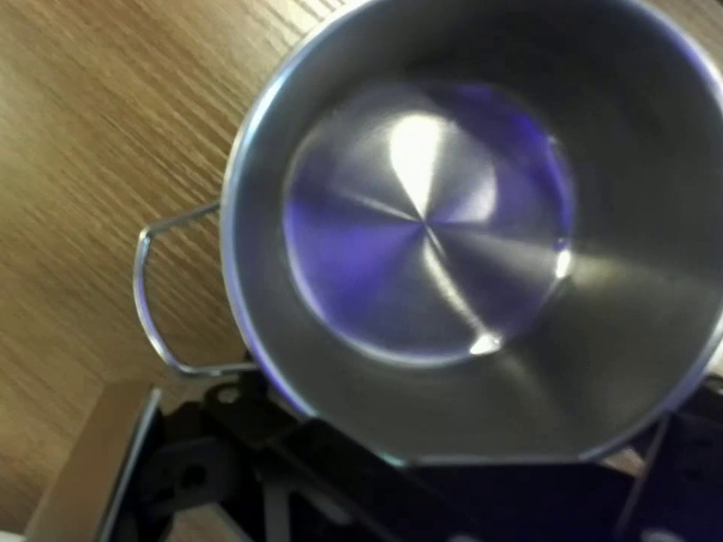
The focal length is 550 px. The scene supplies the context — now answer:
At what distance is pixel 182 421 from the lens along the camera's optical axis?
0.110m

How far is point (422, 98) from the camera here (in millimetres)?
156

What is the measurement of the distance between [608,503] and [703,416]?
3.2 cm

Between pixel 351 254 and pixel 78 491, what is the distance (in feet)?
0.313

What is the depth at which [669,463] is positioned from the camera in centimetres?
8.9

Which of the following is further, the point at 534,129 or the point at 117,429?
the point at 534,129

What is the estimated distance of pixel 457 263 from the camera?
163mm

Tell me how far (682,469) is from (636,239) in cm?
7.0

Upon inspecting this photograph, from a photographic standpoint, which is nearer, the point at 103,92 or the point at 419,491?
the point at 419,491

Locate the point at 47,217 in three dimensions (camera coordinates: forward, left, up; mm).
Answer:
(167, 97, 16)

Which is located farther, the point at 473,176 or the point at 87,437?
the point at 473,176

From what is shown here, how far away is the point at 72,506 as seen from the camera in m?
0.081

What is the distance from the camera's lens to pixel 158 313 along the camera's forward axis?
0.171 meters

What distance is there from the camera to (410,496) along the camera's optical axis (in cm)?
7.8

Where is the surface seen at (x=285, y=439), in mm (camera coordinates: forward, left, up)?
(91, 13, -28)

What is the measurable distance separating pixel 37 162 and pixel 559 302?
0.161m

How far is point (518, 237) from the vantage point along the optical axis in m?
0.162

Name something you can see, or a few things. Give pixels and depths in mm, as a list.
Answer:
- empty pot (427, 225): 161 mm
